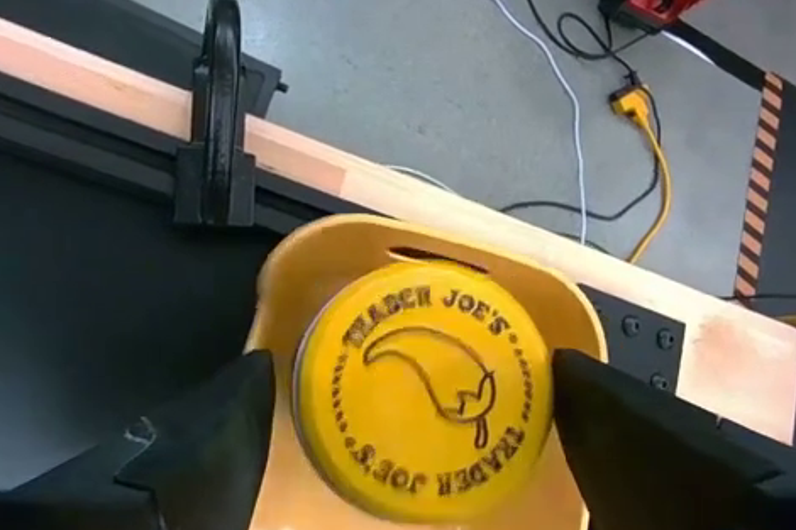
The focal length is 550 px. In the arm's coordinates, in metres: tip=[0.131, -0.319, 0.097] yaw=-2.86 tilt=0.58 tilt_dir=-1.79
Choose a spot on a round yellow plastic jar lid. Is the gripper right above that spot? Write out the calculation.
Round yellow plastic jar lid: pixel (424, 398)
Spot straight below the gripper: (427, 377)
Error right in the picture ≈ -0.004 m
Error up in the picture ≈ -0.003 m
Picture right, in the arm's axes = (cos(yaw), sin(yaw)) = (cos(-2.86), sin(-2.86)) = (-0.961, -0.278)
Picture up, in the arm's axes = (-sin(yaw), cos(yaw)) = (0.278, -0.961)
Move = error right * picture right + error up * picture up = -0.004 * (-0.961, -0.278) + (-0.003) * (0.278, -0.961) = (0.003, 0.004) m
Goal = tip + move = (0.131, -0.319) + (0.003, 0.004) = (0.134, -0.315) m
Distance to move = sqrt(0.003^2 + 0.004^2) = 0.005 m
Lined up (within 0.02 m)? 0.005 < 0.02, so yes
